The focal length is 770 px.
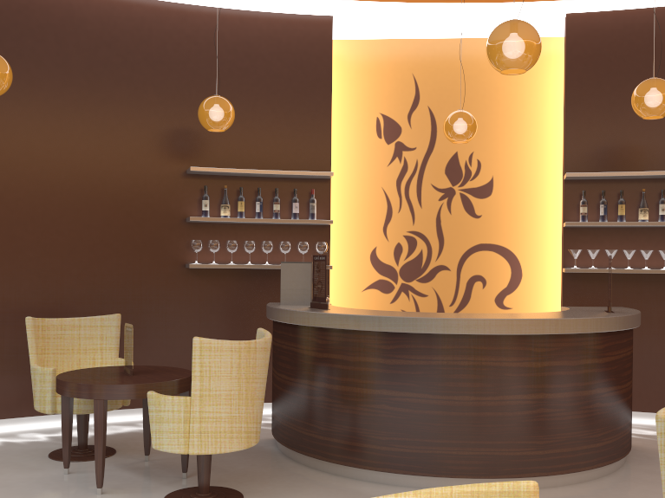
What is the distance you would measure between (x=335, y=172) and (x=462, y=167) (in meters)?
1.34

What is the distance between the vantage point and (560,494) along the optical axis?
4.78 metres

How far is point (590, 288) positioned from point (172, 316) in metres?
3.87

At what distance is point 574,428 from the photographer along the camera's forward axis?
16.2 feet

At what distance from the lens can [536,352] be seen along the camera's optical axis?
4851 millimetres

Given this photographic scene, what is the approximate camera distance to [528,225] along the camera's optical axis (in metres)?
7.98

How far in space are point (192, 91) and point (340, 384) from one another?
3380 millimetres

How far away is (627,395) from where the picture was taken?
5.42 m

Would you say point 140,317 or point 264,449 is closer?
point 264,449

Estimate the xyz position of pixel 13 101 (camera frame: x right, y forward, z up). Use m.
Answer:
(-2.66, 6.46, 1.23)

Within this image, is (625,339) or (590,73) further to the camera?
(590,73)

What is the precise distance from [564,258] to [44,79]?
491cm

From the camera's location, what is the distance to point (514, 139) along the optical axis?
8007 millimetres

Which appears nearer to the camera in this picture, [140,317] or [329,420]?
[329,420]

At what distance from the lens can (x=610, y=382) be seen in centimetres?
518

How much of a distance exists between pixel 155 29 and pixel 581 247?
4.39m

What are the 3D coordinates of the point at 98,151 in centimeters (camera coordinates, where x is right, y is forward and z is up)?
(-206, 680, 86)

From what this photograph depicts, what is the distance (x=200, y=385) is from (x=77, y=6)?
4.07 metres

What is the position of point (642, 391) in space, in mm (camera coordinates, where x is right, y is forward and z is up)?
(2834, 6996, -1302)

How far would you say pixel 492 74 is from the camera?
804cm

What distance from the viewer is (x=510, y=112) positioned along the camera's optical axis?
802 cm

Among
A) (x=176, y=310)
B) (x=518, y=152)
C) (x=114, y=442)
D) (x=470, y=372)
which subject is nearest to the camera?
(x=470, y=372)

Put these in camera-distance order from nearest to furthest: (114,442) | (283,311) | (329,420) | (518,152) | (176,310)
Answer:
(329,420) → (283,311) → (114,442) → (176,310) → (518,152)
